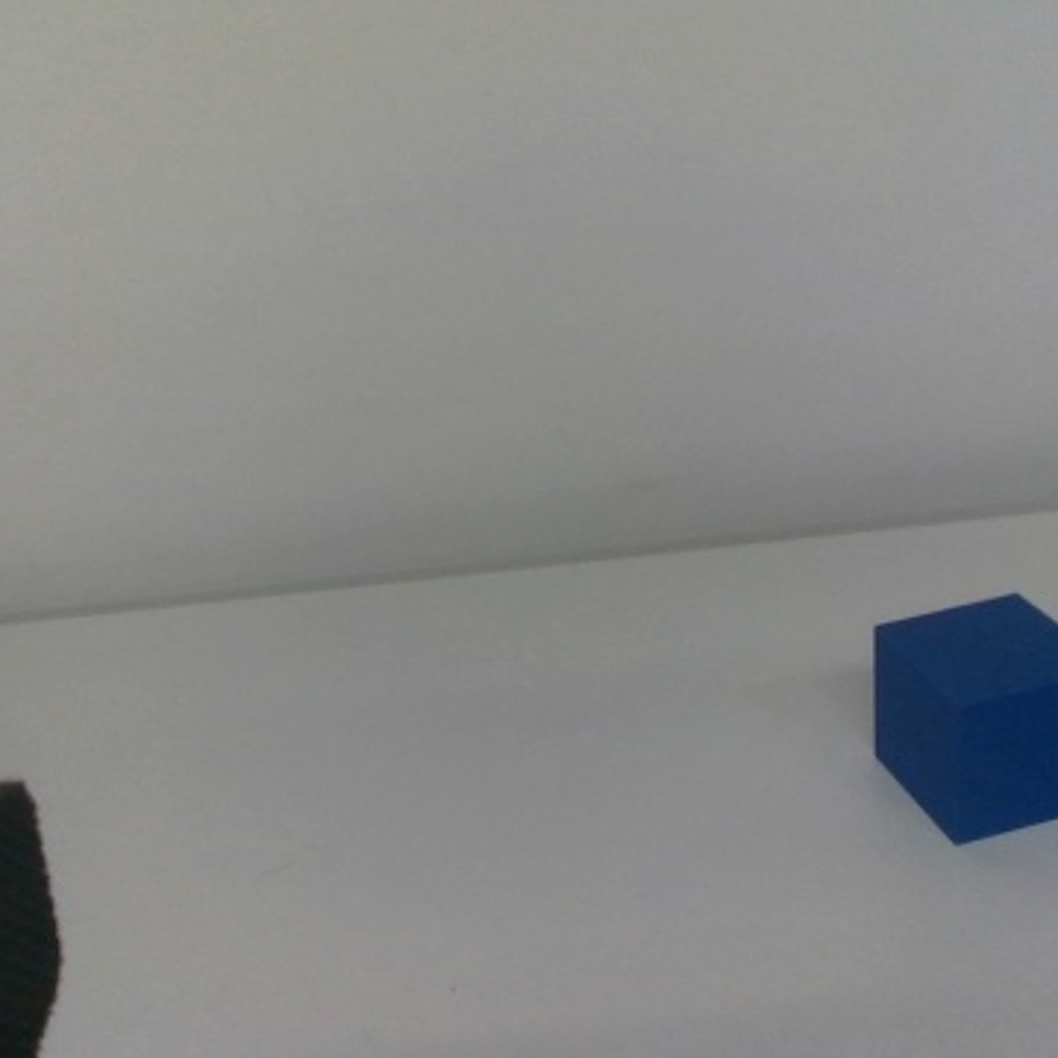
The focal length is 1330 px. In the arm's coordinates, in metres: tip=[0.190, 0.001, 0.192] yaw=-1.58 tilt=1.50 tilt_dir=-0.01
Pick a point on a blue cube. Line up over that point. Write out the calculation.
Blue cube: pixel (994, 689)
Going straight down, the gripper lands: below the picture
Gap right in the picture ≈ 0.125 m
Gap up in the picture ≈ 0.233 m
Picture right, in the arm's axes = (cos(yaw), sin(yaw)) = (cos(-1.58), sin(-1.58)) = (-0.009, -1.000)
Picture up, in the arm's axes = (-sin(yaw), cos(yaw)) = (1.000, -0.009)
Move = gap right × picture right + gap up × picture up = 0.125 × (-0.009, -1.000) + 0.233 × (1.000, -0.009) = (0.232, -0.127) m
Target = tip + move = (0.190, 0.001) + (0.232, -0.127) = (0.422, -0.126) m
Distance to move = √(0.232² + (-0.127)²) = 0.264 m
Lined up before moving (within 0.02 m)? 0.264 ≥ 0.02, so no
